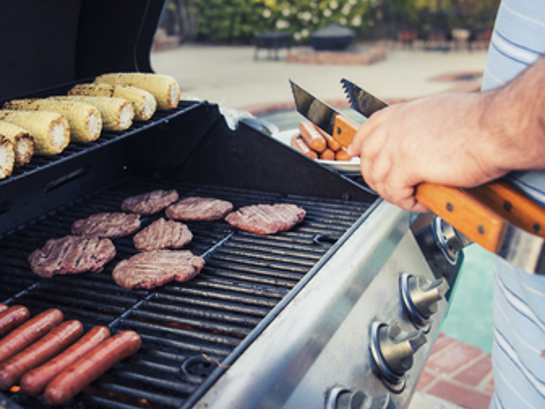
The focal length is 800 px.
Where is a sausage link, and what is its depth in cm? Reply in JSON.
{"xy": [91, 367], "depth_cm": 87.7}
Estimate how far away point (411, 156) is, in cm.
81.5
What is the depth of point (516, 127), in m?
0.718
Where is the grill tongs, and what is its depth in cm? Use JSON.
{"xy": [464, 206], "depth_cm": 79.7}
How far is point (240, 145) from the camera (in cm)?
149.3
